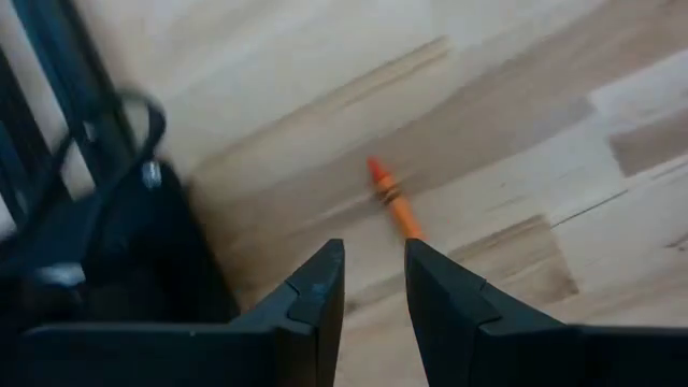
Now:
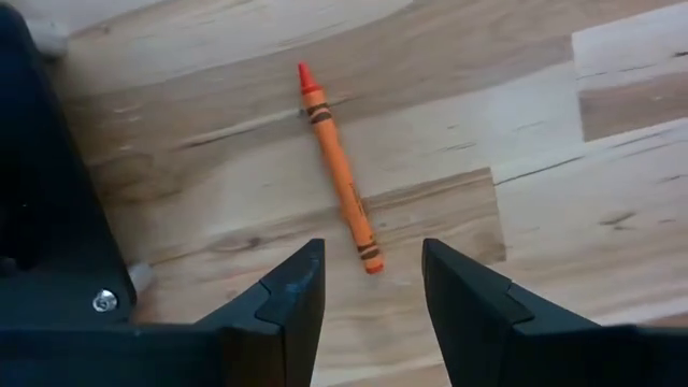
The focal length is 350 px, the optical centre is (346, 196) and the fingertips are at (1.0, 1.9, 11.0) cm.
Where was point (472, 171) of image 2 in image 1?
[527, 219]
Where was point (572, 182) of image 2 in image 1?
[623, 214]
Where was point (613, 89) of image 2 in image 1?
[639, 130]
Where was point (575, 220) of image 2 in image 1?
[636, 247]
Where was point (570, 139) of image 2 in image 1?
[610, 177]
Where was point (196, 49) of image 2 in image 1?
[286, 161]
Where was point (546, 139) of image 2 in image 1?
[588, 181]
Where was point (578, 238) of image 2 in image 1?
[644, 263]
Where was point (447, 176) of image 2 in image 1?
[507, 227]
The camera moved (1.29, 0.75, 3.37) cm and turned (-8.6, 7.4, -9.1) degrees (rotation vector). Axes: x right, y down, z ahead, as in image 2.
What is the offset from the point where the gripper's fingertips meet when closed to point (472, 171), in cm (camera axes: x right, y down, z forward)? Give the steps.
Same point in image 1: (527, 219)
Lens distortion: small
With the camera's turn undone = (527, 219) rotated by (8.6, -7.4, 9.1) degrees = (471, 190)
Shift in y = 190 - 171 = 19 px
Pixels from centre = 190 - 196 = -6 px
Depth = (focal length × move down - pixels from centre × move ahead) / shift = (350 × 0.75 - (-6) × 3.37) / 19 = (262.5 - (-20.22)) / 19 = 282.72 / 19 = 14.9 cm
Right of the camera = (x - centre x) × depth / focal length = (472 - 346) × 14.9 / 350 = 5.4 cm
Down from the camera = (y - centre y) × depth / focal length = (171 - 196) × 14.9 / 350 = -1.1 cm
Offset = (right, down, depth) - fingertips = (5.4, -1.1, 14.9) - (1.0, 1.9, 11.0) = (4.4, -3.0, 3.9) cm
Would the fingertips close on that exact spot? no
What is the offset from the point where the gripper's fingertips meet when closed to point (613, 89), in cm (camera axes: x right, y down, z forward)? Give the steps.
Same point in image 1: (639, 130)
Lens distortion: small
With the camera's turn undone = (639, 130) rotated by (8.6, -7.4, 9.1) degrees = (586, 124)
Shift in y = 124 - 89 = 35 px
Pixels from centre = 124 - 196 = -72 px
Depth = (focal length × move down - pixels from centre × move ahead) / shift = (350 × 0.75 - (-72) × 3.37) / 35 = (262.5 - (-242.64)) / 35 = 505.14 / 35 = 14.4 cm
Right of the camera ≈ 11.2 cm
Down from the camera ≈ -4.5 cm
Offset = (right, down, depth) - fingertips = (11.2, -4.5, 14.4) - (1.0, 1.9, 11.0) = (10.2, -6.4, 3.4) cm
Would the fingertips close on that exact spot? no
